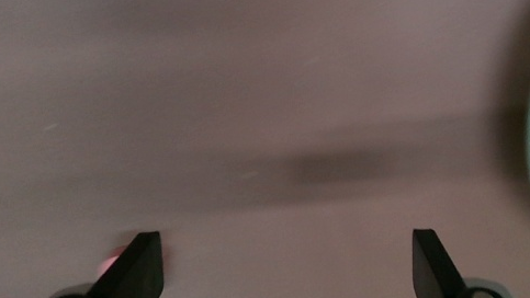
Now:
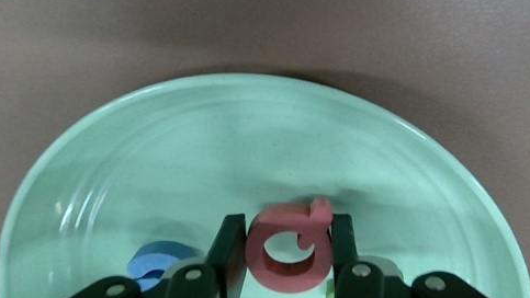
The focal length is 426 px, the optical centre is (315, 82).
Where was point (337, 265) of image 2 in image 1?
on the gripper
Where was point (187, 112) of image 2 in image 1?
out of view
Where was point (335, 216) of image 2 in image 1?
on the gripper
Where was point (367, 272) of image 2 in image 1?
on the gripper
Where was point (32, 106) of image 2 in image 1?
out of view
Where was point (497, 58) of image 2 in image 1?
out of view
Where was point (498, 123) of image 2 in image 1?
out of view
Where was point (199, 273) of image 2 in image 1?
on the gripper
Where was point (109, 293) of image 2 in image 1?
on the gripper
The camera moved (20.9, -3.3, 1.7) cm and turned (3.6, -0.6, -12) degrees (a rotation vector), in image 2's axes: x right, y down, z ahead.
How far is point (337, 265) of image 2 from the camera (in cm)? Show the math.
In image 1: it moves with the camera, so can't triangulate
Depth ≈ 12.3 cm
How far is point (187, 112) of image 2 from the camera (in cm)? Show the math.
In image 1: out of view, so can't triangulate
Depth ≈ 15.2 cm
